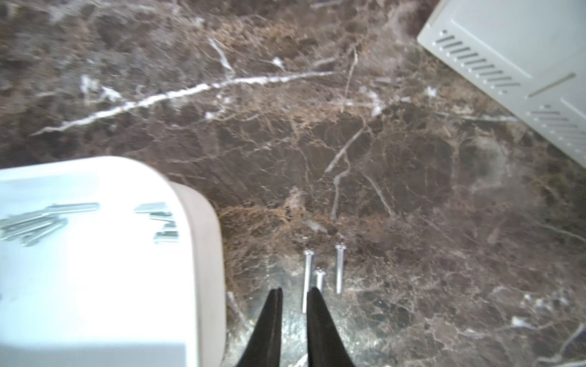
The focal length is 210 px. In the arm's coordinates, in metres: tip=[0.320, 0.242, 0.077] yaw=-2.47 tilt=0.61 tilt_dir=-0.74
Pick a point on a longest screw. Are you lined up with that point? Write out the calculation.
Longest screw: at (307, 279)
Going straight down, the gripper lands at: (300, 267)
Offset right in the image ≈ 0.004 m
Offset up in the image ≈ -0.007 m
Image right, in the arm's axes = (cos(yaw), sin(yaw)) = (cos(-2.47), sin(-2.47)) = (-0.783, -0.622)
Image up, in the arm's axes = (-sin(yaw), cos(yaw)) = (0.622, -0.783)
Move = offset right * image right + offset up * image up = 0.004 * (-0.783, -0.622) + (-0.007) * (0.622, -0.783) = (-0.007, 0.003) m
Target = tip + move = (0.320, 0.242) + (-0.007, 0.003) = (0.313, 0.245) m
Distance to move = sqrt((-0.007)^2 + 0.003^2) = 0.008 m
Lined up (within 0.02 m)? 0.008 < 0.02, so yes
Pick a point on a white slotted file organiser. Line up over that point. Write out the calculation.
White slotted file organiser: at (507, 63)
Going straight down, the gripper lands at: (300, 267)
Offset right in the image ≈ 0.135 m
Offset up in the image ≈ 0.129 m
Image right, in the arm's axes = (cos(yaw), sin(yaw)) = (cos(-2.47), sin(-2.47)) = (-0.783, -0.622)
Image up, in the arm's axes = (-sin(yaw), cos(yaw)) = (0.622, -0.783)
Move = offset right * image right + offset up * image up = 0.135 * (-0.783, -0.622) + 0.129 * (0.622, -0.783) = (-0.025, -0.185) m
Target = tip + move = (0.320, 0.242) + (-0.025, -0.185) = (0.295, 0.057) m
Distance to move = sqrt((-0.025)^2 + (-0.185)^2) = 0.187 m
Lined up to begin with (within 0.02 m)? 0.187 >= 0.02, so no
